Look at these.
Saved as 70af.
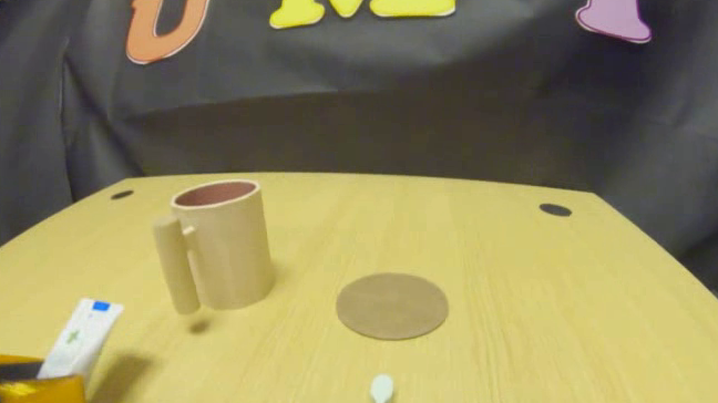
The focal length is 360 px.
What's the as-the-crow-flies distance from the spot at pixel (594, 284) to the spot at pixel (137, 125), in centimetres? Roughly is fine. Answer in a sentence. In the real scene, the spot at pixel (594, 284) and the spot at pixel (137, 125) are separated by 100 centimetres, point to point.
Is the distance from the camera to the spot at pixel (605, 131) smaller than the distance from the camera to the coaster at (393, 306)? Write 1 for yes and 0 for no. 0
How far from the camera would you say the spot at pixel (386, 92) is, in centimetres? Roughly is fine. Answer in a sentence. The photo places the spot at pixel (386, 92) at a depth of 67 centimetres.
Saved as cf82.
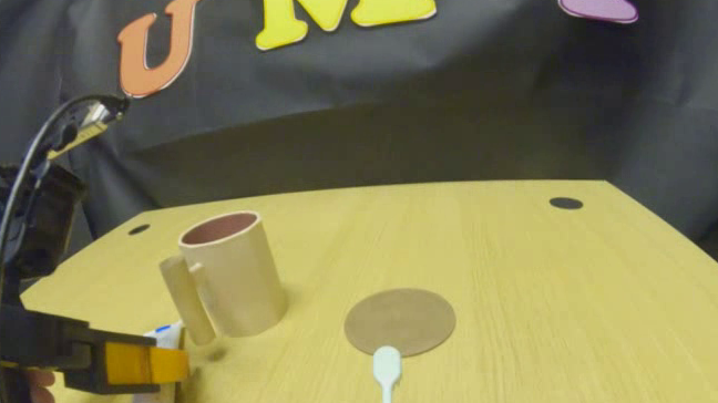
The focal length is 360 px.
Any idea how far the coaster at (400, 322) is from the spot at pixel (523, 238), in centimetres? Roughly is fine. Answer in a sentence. Measured in 3D, the distance from the coaster at (400, 322) to the spot at pixel (523, 238) is 21 centimetres.
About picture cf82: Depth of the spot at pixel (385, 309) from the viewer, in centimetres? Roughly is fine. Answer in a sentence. The spot at pixel (385, 309) appears at a camera distance of 29 centimetres.
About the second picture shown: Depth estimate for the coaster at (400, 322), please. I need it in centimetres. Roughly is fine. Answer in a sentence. The coaster at (400, 322) appears at a camera distance of 27 centimetres.
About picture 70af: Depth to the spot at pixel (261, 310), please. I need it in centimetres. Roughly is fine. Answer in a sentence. Along the camera's viewing axis, the spot at pixel (261, 310) is 27 centimetres out.
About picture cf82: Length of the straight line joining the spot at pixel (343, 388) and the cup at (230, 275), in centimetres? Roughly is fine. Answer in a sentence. The direct distance between the spot at pixel (343, 388) and the cup at (230, 275) works out to 13 centimetres.
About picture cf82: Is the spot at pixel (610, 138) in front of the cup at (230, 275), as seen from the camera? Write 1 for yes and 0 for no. 0
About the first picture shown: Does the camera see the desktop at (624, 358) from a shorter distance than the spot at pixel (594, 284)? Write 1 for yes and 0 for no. 1
